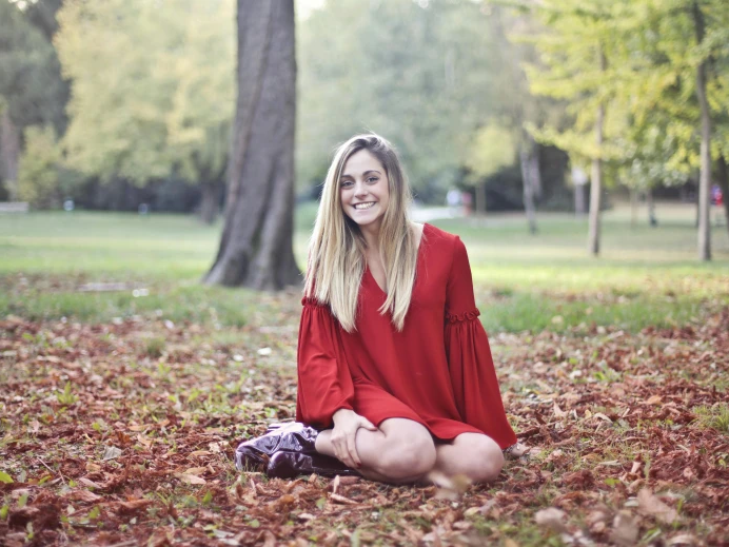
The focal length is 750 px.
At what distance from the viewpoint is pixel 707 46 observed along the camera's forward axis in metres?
11.8

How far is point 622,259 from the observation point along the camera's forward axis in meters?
15.2

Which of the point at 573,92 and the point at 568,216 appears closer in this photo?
the point at 573,92

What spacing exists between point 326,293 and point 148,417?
6.39ft

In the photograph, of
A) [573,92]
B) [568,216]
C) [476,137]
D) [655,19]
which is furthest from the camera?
[568,216]

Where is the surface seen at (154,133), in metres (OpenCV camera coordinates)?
(-9.36, -6.24, 33.70)

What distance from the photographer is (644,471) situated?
3501mm

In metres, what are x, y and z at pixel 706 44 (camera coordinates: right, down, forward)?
(5.38, -3.60, 11.74)

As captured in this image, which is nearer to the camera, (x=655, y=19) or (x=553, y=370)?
(x=553, y=370)

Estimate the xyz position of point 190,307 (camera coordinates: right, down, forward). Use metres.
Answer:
(-2.13, 0.41, 9.24)

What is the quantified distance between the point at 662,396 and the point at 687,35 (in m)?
10.7

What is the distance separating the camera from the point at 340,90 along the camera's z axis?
32.7 metres

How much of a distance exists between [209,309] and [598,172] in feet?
35.1

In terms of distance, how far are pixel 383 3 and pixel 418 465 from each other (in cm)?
3327

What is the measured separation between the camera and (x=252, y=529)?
10.0ft

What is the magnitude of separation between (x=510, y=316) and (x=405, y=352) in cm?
459

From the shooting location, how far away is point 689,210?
2810cm

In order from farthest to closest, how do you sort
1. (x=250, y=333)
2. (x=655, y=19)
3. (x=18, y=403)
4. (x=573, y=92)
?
(x=573, y=92)
(x=655, y=19)
(x=250, y=333)
(x=18, y=403)

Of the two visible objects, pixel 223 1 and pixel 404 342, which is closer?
pixel 404 342

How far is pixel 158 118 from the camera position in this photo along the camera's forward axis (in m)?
33.0

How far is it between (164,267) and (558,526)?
12523 millimetres

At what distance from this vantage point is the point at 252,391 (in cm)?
577

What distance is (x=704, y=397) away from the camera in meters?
4.66
